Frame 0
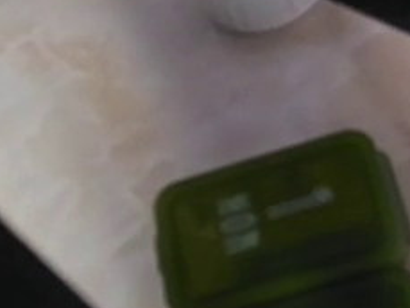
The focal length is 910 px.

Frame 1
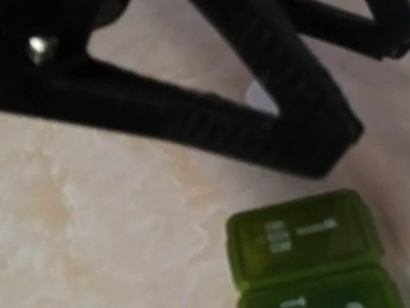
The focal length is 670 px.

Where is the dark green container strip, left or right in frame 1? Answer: right
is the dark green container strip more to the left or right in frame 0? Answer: right
